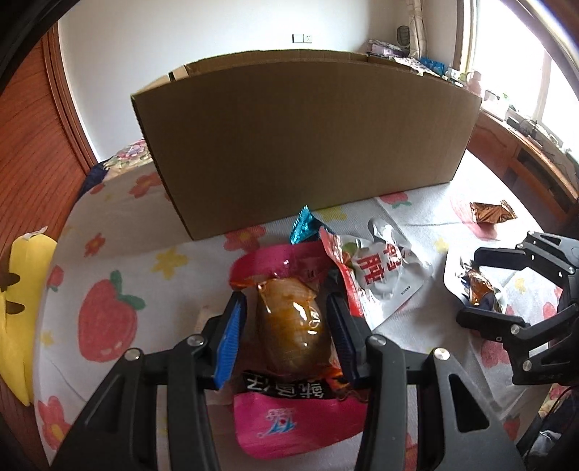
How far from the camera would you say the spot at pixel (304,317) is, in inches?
3.9 in.
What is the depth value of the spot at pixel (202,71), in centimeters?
23.0 cm.
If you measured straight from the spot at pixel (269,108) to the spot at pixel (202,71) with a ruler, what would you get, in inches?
9.3 in.
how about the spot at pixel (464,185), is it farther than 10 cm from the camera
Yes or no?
Yes.
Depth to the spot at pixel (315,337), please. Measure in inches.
3.8 in.
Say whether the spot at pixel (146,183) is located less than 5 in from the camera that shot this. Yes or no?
No.
